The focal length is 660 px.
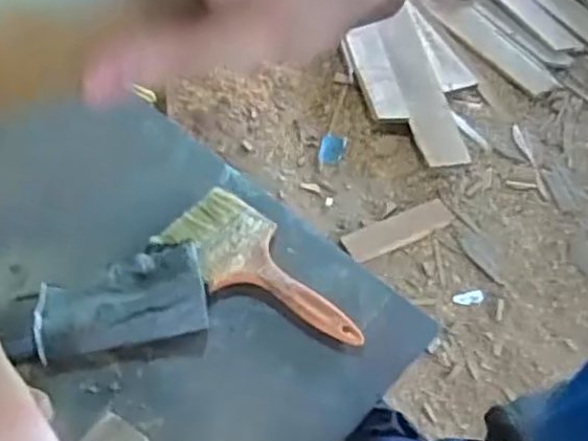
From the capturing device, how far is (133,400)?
484 mm

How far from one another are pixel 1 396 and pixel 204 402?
23.9 cm

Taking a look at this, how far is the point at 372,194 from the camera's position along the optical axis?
1668 mm

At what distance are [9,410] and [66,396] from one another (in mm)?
227

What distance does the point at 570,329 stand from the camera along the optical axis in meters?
1.444

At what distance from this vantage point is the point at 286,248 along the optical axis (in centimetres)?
58.6

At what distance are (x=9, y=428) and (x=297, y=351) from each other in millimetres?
284

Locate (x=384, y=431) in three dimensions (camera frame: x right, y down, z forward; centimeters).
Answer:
(7.1, 16.5, 51.9)

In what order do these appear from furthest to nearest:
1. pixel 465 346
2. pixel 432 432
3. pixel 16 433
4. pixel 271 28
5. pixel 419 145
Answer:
pixel 419 145 > pixel 465 346 > pixel 432 432 > pixel 16 433 > pixel 271 28

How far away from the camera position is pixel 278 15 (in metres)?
0.228

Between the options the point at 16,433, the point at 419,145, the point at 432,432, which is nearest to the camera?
the point at 16,433

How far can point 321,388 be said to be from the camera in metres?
0.504

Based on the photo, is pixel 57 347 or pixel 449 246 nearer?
pixel 57 347

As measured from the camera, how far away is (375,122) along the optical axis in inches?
70.32

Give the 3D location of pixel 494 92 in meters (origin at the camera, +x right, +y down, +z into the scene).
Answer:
(0.578, -0.368, 1.906)

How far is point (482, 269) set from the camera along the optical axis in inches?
60.01

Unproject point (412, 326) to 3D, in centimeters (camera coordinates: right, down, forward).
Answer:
(9.7, 8.7, 54.2)

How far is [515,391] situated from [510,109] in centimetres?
88.1

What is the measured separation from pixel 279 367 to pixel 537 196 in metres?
1.358

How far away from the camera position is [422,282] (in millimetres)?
1506

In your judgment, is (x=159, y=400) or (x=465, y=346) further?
(x=465, y=346)

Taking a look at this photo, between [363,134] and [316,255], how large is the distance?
123.0 cm

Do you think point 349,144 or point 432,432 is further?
point 349,144
